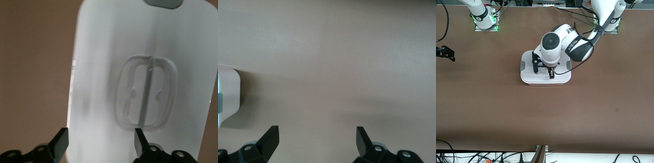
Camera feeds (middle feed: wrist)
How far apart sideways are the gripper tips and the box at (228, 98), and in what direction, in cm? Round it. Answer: 33 cm left
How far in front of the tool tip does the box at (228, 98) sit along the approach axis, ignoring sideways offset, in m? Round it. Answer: 0.29 m
